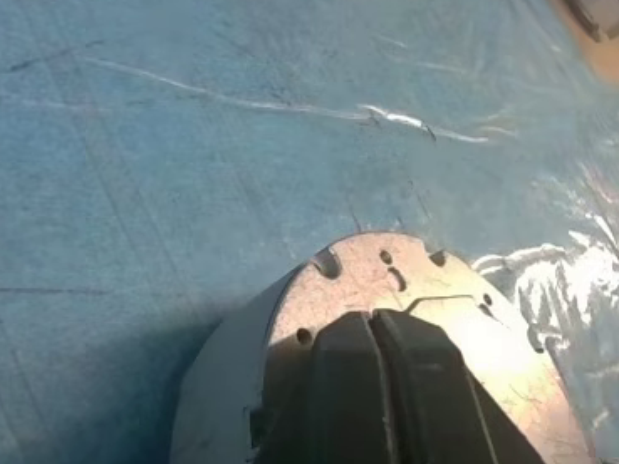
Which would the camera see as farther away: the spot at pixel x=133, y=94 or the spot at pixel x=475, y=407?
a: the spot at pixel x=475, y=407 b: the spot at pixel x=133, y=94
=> b: the spot at pixel x=133, y=94
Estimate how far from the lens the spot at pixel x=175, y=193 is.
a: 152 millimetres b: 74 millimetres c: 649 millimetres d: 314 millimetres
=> a: 152 millimetres
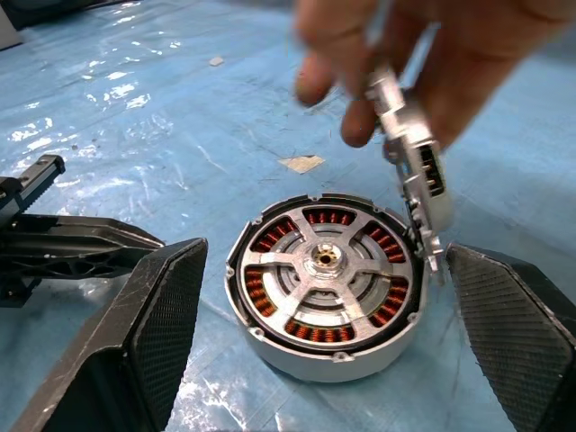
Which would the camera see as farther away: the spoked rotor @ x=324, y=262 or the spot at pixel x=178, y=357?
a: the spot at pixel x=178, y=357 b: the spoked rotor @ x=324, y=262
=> b: the spoked rotor @ x=324, y=262
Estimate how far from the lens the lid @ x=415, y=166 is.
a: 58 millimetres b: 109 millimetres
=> b: 109 millimetres
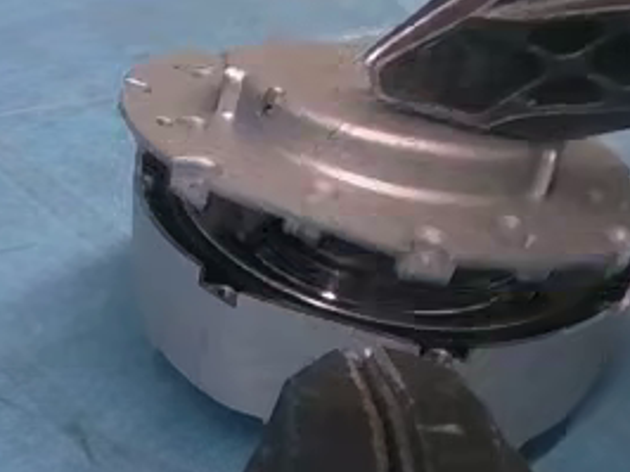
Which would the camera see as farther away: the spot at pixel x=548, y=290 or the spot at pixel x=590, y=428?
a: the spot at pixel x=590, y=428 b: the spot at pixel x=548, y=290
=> a: the spot at pixel x=590, y=428
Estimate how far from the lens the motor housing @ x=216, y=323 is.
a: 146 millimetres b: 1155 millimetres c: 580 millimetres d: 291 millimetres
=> a: 146 millimetres
